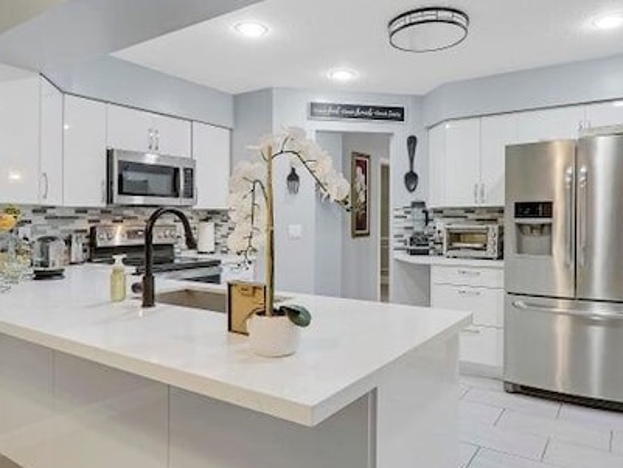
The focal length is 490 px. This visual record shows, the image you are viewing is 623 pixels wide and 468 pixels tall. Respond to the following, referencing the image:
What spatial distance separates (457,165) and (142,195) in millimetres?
2603

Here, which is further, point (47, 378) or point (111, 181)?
point (111, 181)

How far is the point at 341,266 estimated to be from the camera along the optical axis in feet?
17.4

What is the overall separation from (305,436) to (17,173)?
257 centimetres

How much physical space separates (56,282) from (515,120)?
3.42 meters

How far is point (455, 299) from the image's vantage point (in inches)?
152

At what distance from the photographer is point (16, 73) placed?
284cm

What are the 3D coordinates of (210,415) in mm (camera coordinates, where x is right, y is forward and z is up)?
(-303, 1522, -550)

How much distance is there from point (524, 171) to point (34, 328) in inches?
120

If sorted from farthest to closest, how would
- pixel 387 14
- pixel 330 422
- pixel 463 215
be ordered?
1. pixel 463 215
2. pixel 387 14
3. pixel 330 422

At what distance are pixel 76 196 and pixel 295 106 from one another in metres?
1.96

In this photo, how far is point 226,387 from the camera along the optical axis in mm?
1090

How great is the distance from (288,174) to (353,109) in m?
0.84

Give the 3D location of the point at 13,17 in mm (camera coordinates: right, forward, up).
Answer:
(-1318, 2207, 960)

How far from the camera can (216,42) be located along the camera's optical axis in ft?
10.9

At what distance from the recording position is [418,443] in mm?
1500

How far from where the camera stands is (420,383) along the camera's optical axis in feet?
4.96

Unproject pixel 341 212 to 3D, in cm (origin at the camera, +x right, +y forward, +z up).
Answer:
(32, 518, 24)

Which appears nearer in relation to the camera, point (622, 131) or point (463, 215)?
point (622, 131)

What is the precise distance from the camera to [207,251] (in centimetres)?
454

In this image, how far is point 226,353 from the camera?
1312mm

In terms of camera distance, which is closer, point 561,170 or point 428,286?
point 561,170

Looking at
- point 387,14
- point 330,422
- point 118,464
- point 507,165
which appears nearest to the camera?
point 330,422
